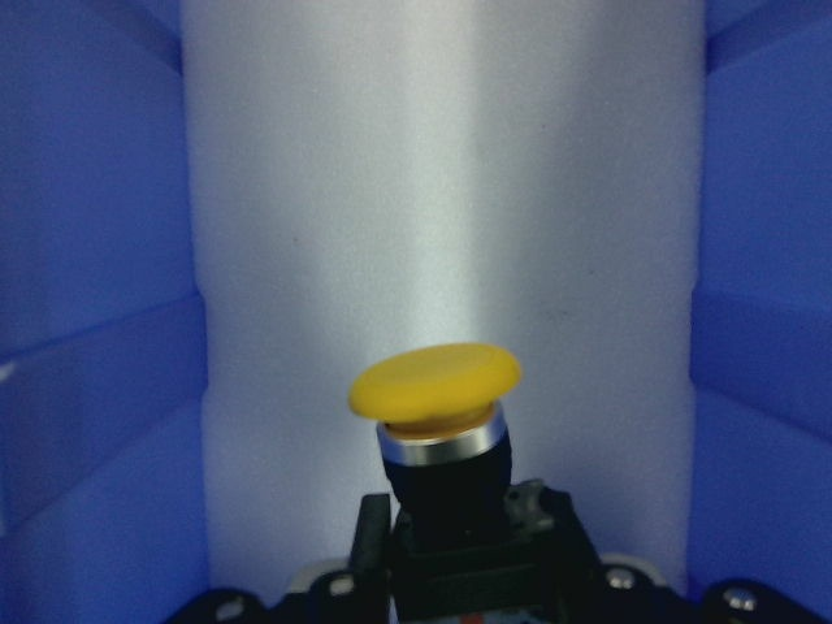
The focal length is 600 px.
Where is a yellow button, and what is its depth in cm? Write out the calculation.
Pixel: (434, 386)
Endpoints: (350, 405), (520, 370)
Span in pixels = sqrt((520 - 350)^2 + (405 - 370)^2) = 174 px
True span ≈ 4.3 cm
Distance = focal length * true span / span in pixels = 600 * 4.3 / 174 = 14.8 cm
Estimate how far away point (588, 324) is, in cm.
21.4
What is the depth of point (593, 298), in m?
0.213
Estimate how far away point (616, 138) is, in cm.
20.7
